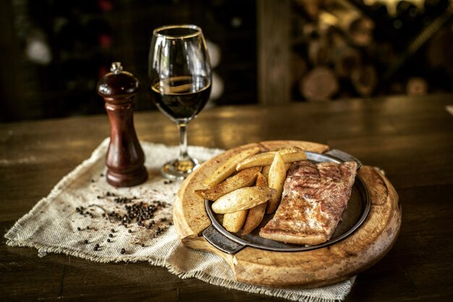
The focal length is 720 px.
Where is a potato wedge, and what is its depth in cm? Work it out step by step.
Position in the image: (270, 156)
Opposite edges: (236, 165), (303, 152)
Apparent size = √((303 − 236)² + (165 − 152)²) = 68 px
True size ≈ 8.7 cm
Distance from the camera = focal length × true size / apparent size = 720 × 8.7 / 68 = 92.1 cm
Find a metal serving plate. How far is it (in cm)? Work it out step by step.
Position in the image: (259, 242)
Opposite edges: (213, 245), (367, 193)
Apparent size = √((367 − 213)² + (245 − 193)²) = 163 px
True size ≈ 18.9 cm
Distance from the camera = focal length × true size / apparent size = 720 × 18.9 / 163 = 83.5 cm
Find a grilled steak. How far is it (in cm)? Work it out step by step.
Position in the image: (311, 202)
Opposite edges: (279, 240), (347, 162)
Apparent size = √((347 − 279)² + (240 − 162)²) = 103 px
True size ≈ 12.0 cm
Distance from the camera = focal length × true size / apparent size = 720 × 12.0 / 103 = 83.9 cm
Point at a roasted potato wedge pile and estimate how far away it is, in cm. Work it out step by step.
Position in the image: (250, 186)
Opposite edges: (216, 212), (299, 147)
Apparent size = √((299 − 216)² + (212 − 147)²) = 105 px
True size ≈ 12.8 cm
Distance from the camera = focal length × true size / apparent size = 720 × 12.8 / 105 = 87.8 cm
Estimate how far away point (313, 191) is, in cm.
84.9
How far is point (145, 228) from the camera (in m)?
0.905
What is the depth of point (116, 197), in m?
0.980
